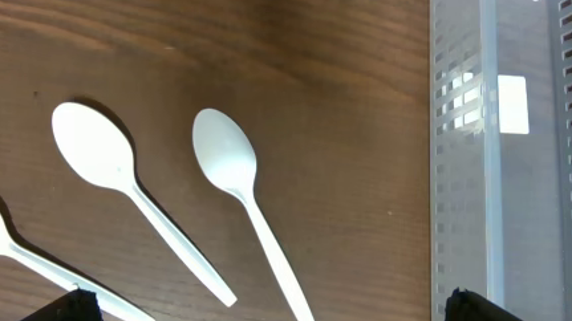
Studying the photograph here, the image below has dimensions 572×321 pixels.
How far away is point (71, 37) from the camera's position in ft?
0.953

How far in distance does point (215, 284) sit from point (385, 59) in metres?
0.204

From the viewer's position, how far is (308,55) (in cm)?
31.8

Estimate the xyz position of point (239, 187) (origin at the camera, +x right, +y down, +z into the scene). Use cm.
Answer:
(-3.2, 1.8, 29.2)

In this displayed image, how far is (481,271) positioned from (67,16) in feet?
1.011

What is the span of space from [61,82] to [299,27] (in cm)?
17.2

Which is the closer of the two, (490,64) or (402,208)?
(490,64)

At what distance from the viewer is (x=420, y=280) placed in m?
0.308

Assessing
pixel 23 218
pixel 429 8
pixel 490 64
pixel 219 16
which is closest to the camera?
pixel 490 64

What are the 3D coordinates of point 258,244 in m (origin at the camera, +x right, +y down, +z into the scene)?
(-0.019, 0.057, 0.293)

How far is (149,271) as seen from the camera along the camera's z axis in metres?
0.278

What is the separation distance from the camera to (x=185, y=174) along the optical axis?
291mm

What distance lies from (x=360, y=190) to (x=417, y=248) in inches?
2.30

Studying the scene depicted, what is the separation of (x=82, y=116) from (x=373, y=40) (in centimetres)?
21.4

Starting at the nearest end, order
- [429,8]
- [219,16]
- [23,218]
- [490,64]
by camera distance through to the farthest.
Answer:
[490,64], [23,218], [219,16], [429,8]

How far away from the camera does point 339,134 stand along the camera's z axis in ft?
1.027

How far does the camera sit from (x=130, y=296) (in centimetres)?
27.4

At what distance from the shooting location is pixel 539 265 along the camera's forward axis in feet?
1.055

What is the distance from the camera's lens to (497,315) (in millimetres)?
80

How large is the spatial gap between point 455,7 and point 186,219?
0.753 ft

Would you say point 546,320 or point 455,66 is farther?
point 546,320

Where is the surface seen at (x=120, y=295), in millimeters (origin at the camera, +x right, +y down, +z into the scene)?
(-108, 87, 273)

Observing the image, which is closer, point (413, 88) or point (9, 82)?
point (9, 82)
